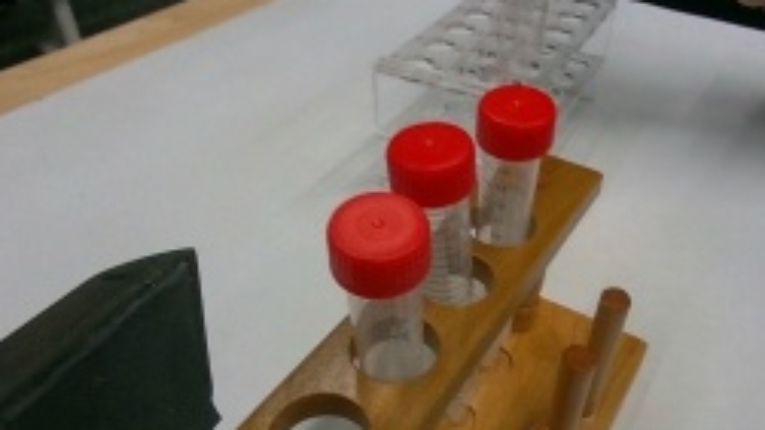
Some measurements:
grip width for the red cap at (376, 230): 2 cm
